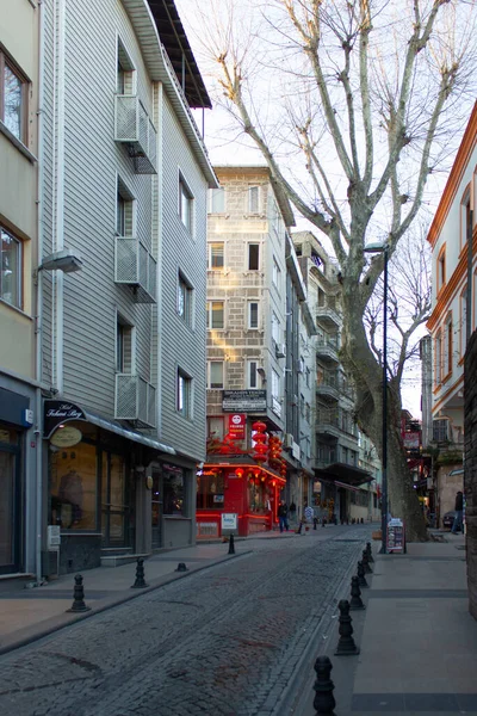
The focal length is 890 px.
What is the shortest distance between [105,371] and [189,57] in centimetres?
1371

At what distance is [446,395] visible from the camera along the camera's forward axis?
27.3 m

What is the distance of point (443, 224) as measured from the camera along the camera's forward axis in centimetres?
2920

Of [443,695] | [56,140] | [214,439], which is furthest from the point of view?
[214,439]

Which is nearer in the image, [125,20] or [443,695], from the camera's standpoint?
[443,695]

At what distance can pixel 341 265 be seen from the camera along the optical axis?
2634cm

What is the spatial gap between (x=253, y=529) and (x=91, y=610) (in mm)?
31788

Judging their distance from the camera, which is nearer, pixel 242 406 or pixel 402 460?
pixel 402 460

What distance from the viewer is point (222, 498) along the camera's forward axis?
4200 centimetres

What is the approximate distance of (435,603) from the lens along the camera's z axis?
1304 centimetres

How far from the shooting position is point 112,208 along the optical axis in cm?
2128

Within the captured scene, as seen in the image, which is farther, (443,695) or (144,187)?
(144,187)

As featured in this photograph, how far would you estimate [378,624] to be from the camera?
1093 cm

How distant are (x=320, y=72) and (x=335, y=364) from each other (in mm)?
53401

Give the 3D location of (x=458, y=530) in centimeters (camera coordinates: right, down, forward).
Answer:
(871, 682, 3506)

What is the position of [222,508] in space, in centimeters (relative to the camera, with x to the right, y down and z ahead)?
(-76, 713, 4184)

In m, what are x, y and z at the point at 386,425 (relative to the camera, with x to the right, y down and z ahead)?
(4.42, 2.01, 26.36)

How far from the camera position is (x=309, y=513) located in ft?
174

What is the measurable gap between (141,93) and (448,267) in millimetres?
10869

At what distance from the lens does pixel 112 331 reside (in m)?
21.0

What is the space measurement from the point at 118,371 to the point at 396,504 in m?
10.3

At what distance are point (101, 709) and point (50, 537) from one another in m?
9.68

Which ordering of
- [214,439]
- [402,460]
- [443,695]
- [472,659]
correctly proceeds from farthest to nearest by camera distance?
[214,439]
[402,460]
[472,659]
[443,695]
